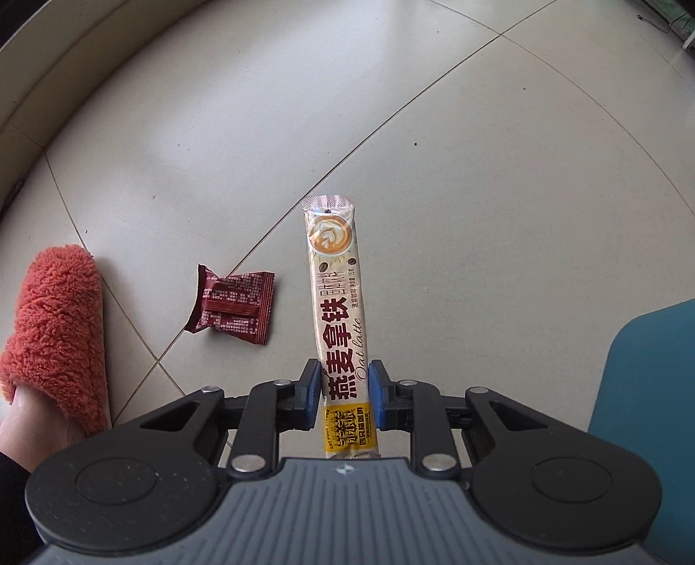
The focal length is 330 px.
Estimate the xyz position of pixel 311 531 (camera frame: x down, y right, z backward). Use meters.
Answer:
(0.039, -0.006, -0.044)

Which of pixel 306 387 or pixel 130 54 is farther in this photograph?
pixel 130 54

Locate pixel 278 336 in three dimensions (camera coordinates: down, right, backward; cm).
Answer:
(3.2, -5.6, -26.0)

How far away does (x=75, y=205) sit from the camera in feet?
0.968

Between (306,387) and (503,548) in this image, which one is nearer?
(503,548)

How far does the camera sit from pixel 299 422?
100 mm

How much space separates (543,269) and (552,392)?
0.368ft

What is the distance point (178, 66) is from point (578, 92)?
22.18 inches

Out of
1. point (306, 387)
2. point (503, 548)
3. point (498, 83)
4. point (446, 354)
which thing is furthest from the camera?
point (498, 83)

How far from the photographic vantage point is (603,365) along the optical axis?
24.7 cm

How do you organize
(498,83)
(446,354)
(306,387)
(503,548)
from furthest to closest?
(498,83) > (446,354) > (306,387) > (503,548)

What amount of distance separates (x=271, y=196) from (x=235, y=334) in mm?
127

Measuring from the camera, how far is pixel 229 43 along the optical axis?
33.5 centimetres

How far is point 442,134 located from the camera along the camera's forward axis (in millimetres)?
292

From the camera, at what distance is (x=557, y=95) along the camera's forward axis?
1.007 ft

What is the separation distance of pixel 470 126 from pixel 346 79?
14.5 cm

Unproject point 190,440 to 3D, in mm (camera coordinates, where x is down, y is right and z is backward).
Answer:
(34, -37, -67)

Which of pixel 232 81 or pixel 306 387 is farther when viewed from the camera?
pixel 232 81

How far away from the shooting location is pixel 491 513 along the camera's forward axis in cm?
4.5

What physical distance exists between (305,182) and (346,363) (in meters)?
0.197

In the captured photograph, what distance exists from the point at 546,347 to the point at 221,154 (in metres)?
0.361

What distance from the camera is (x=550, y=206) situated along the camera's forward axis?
0.276m

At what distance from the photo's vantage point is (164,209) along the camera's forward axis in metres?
0.286
